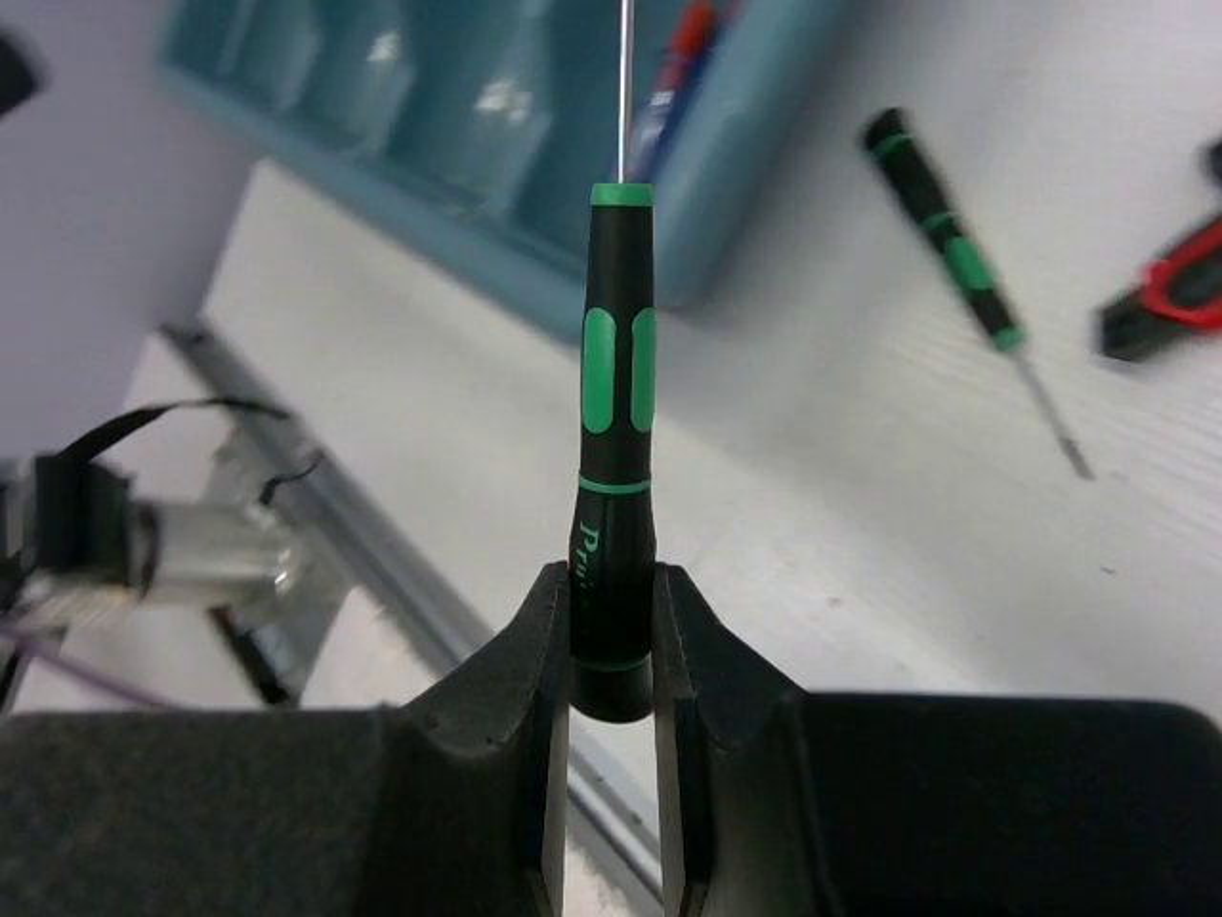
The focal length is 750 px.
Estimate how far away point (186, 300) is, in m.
0.664
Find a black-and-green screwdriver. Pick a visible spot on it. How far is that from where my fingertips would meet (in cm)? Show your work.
Where the fingertips would meet: pixel (610, 581), depth ~ 14.9 cm
Black-and-green screwdriver: pixel (888, 142), depth ~ 26.8 cm
Forward = object depth - fingertip depth = 26.8 - 14.9 = 11.9 cm
Right of the fingertips ~ 9.9 cm
Down from the fingertips ~ -13.9 cm
Straight-line distance = sqrt(forward**2 + right**2 + down**2) = sqrt(11.9**2 + 9.9**2 + (-13.9)**2) = 20.8 cm
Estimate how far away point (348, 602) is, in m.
0.439
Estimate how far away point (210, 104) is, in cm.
45.2
